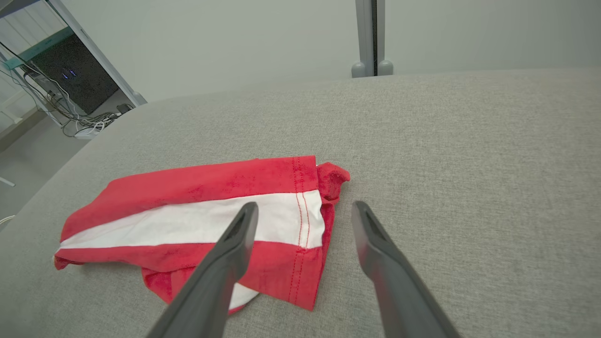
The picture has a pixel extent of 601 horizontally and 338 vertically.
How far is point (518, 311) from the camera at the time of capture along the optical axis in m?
0.127

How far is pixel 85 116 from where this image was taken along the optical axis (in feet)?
5.176

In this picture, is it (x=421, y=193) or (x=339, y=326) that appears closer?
(x=339, y=326)

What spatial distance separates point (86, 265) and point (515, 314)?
1.223 feet

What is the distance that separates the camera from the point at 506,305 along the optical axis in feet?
0.427

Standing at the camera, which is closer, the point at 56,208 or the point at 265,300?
the point at 265,300

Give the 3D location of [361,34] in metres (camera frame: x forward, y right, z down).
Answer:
(0.582, 0.155, -0.393)

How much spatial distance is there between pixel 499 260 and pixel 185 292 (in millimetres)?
180

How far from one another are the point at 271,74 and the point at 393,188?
2.241 feet

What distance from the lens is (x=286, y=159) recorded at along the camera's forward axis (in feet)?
0.577

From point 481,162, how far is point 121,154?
486mm

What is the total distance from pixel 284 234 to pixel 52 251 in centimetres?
32.6

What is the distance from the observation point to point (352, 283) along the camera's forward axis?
160mm

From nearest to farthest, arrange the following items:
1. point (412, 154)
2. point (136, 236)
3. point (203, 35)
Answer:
point (136, 236) < point (412, 154) < point (203, 35)

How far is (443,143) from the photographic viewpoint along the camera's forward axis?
0.216 meters

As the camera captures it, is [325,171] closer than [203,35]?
Yes

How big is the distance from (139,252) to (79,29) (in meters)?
1.124

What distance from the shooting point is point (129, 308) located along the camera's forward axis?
0.199 metres

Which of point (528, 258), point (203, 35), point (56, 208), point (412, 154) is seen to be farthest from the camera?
point (203, 35)

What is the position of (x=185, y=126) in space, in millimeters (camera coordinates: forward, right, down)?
(375, -187, -101)

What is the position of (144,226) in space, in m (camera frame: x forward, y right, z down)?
(0.183, -0.125, 0.031)

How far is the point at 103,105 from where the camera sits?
1771mm

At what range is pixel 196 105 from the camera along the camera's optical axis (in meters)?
0.432
